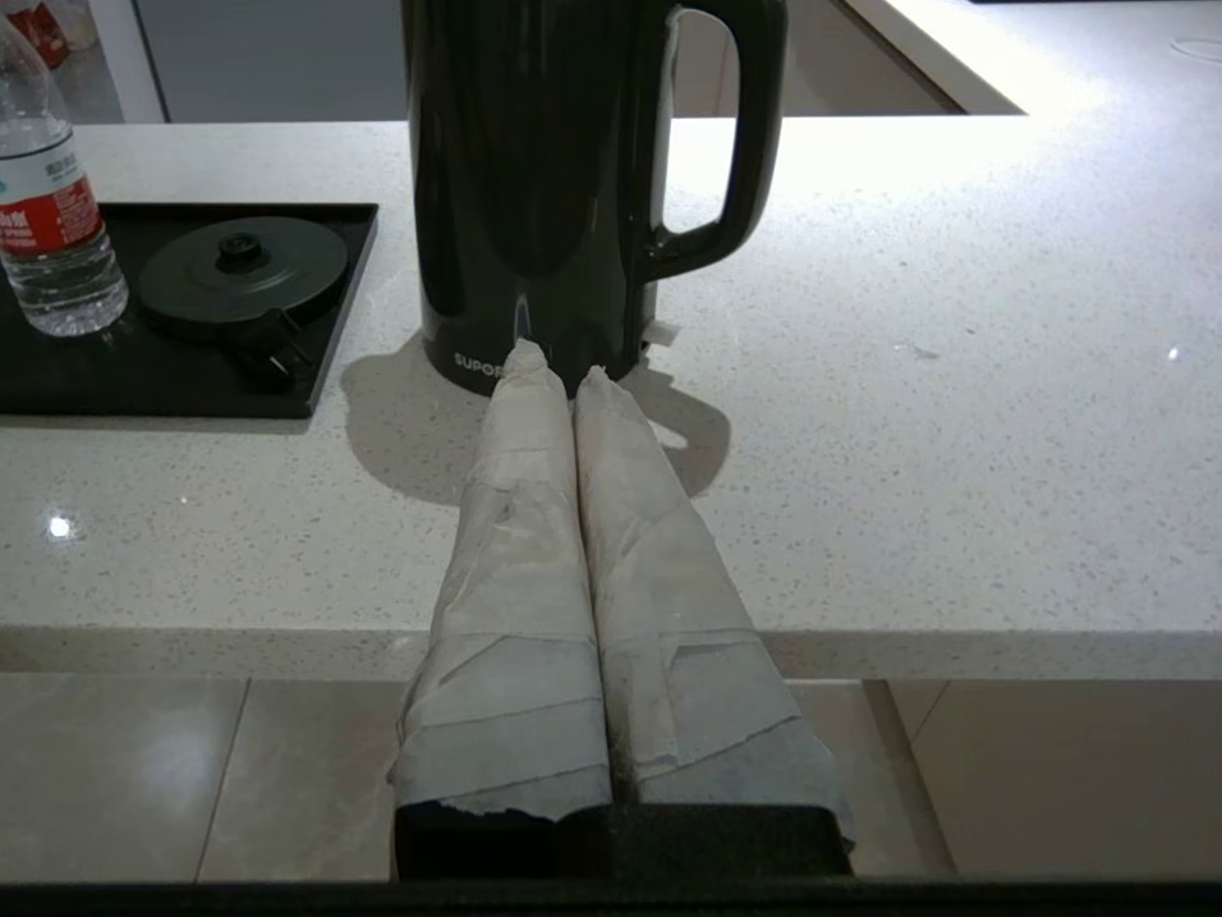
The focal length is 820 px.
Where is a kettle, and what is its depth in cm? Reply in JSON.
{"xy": [537, 70], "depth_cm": 35.0}
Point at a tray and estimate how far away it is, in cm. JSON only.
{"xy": [122, 371], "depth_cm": 49.0}
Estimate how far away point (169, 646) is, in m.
0.36
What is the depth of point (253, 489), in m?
0.42
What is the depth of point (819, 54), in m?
1.39
